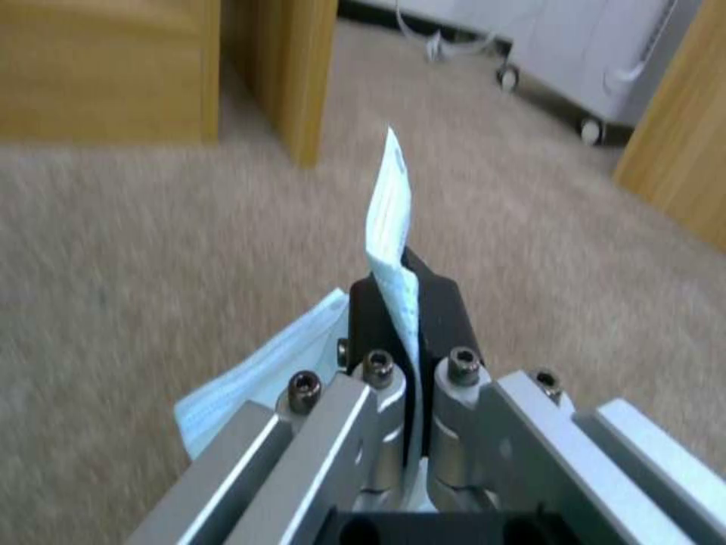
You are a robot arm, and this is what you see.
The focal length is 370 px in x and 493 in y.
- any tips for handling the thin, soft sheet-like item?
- gently, so it doesn't tear
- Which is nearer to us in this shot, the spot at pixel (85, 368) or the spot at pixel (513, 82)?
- the spot at pixel (85, 368)
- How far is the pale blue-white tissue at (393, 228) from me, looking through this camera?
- 11.8 centimetres
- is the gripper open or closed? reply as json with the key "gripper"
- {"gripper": "closed"}
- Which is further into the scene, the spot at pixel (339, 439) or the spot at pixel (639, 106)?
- the spot at pixel (639, 106)
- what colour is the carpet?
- the carpet is a beige-brown colour.
